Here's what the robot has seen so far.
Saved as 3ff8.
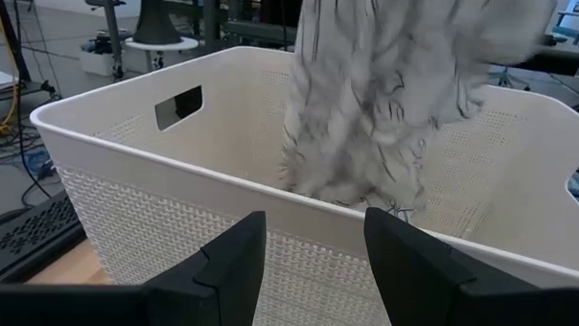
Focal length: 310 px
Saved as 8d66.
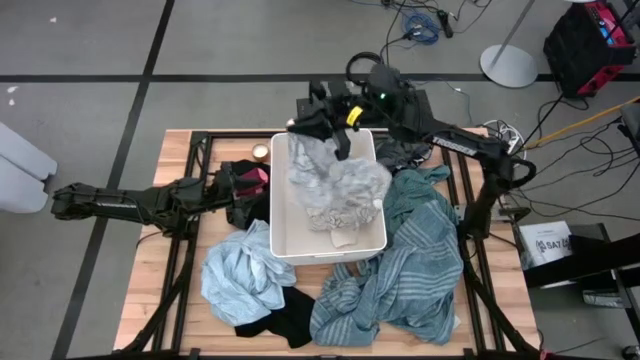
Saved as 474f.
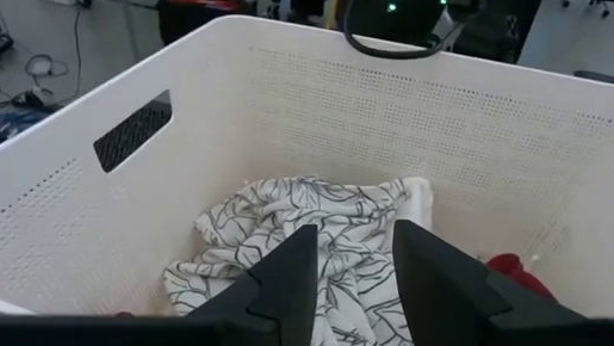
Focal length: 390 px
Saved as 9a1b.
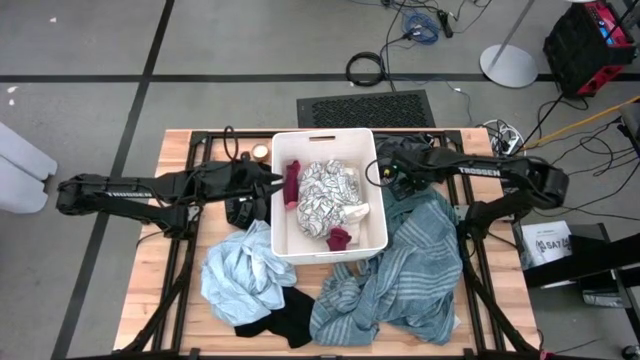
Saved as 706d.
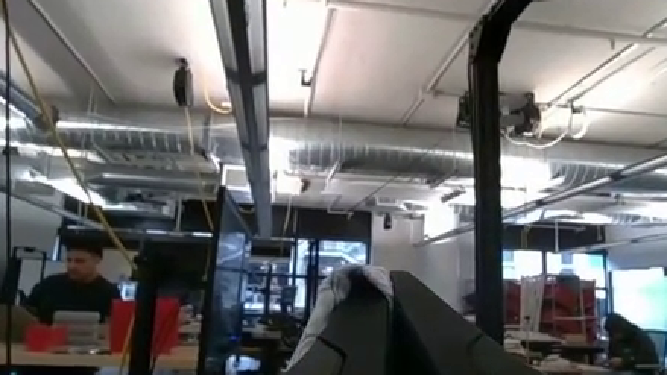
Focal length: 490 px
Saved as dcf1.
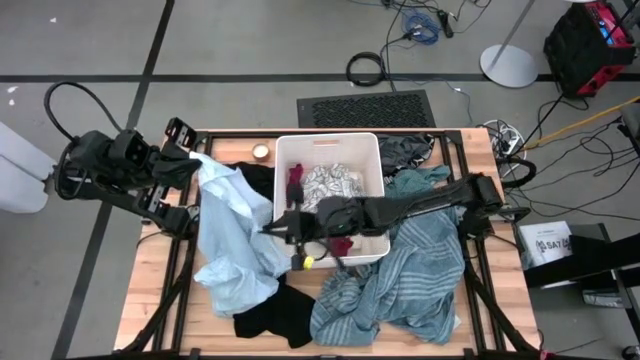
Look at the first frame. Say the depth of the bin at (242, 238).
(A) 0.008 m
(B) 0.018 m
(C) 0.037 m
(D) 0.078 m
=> (D)
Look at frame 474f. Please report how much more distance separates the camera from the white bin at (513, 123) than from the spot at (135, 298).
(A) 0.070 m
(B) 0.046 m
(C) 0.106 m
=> (B)
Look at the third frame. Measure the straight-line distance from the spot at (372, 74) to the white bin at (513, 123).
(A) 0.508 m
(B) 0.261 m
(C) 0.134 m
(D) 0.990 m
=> (C)
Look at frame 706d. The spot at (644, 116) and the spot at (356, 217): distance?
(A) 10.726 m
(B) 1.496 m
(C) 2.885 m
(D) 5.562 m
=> (C)
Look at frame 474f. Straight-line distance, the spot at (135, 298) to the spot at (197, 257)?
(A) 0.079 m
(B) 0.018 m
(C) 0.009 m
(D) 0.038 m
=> (A)
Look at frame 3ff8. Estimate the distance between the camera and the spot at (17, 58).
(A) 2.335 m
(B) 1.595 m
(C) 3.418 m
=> (A)
